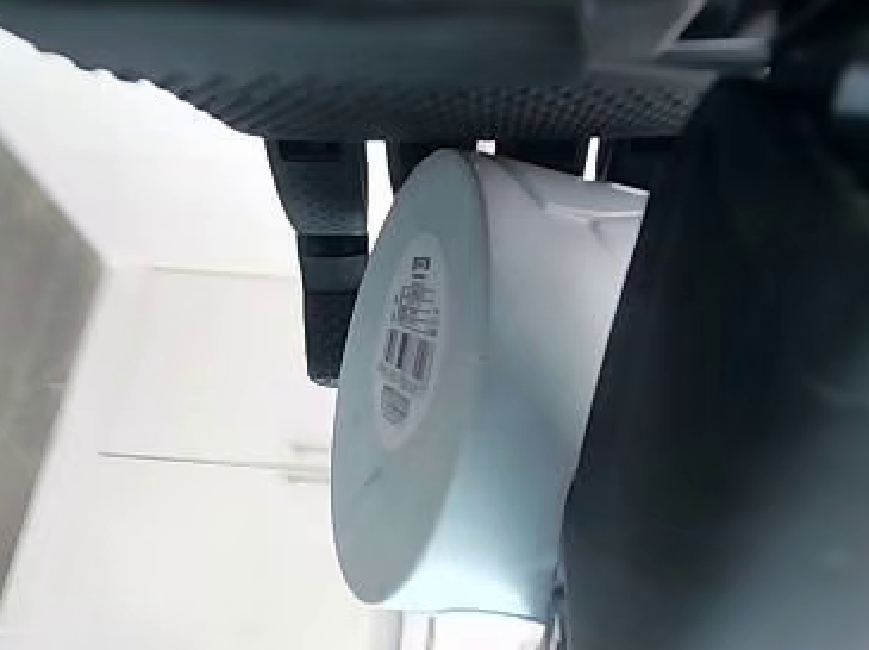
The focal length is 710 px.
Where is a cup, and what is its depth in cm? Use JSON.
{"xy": [470, 408], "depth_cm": 7.4}
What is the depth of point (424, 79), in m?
0.063
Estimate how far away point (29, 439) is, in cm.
138.2
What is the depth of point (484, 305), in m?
0.074
